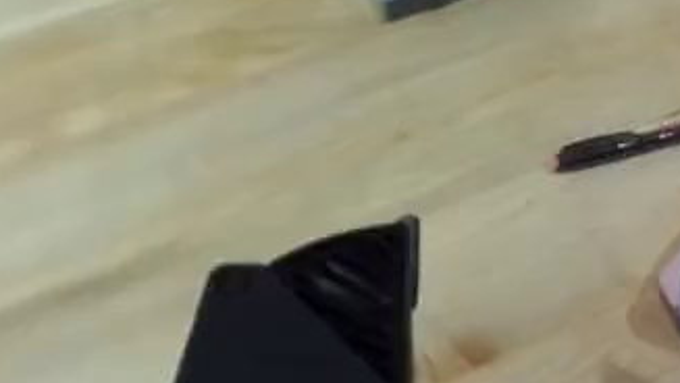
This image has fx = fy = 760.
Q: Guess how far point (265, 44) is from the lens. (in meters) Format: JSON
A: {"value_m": 0.489}
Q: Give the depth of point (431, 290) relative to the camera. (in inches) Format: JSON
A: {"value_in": 16.4}
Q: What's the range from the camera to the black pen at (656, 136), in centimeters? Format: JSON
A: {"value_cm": 43.4}
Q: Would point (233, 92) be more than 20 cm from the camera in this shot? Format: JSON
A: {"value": true}
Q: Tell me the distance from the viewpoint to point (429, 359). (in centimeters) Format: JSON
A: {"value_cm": 40.1}
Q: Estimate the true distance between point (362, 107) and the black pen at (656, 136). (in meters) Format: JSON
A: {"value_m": 0.177}
